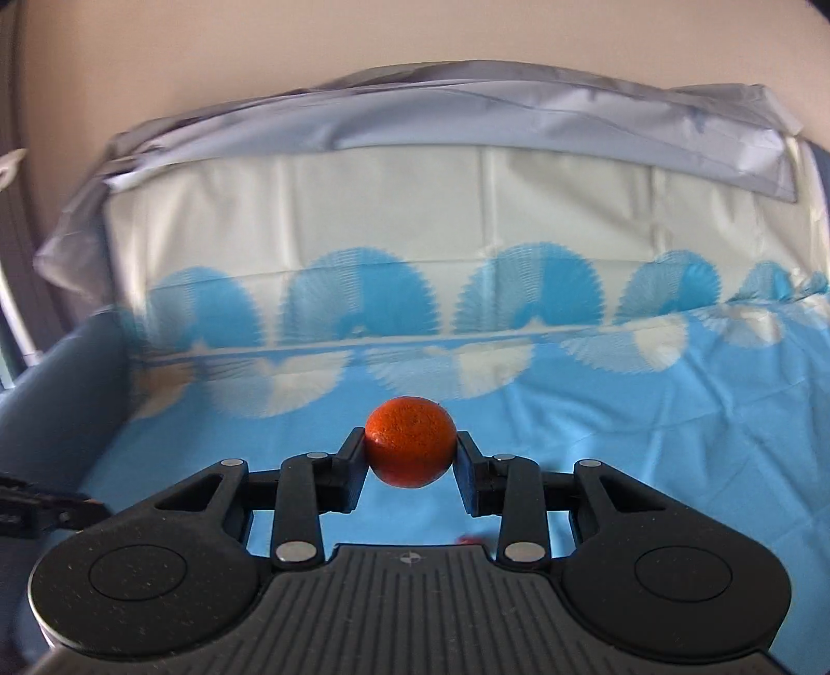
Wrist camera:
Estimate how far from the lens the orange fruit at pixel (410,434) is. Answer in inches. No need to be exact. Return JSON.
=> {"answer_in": 5}
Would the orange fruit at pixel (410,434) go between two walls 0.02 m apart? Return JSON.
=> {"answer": false}
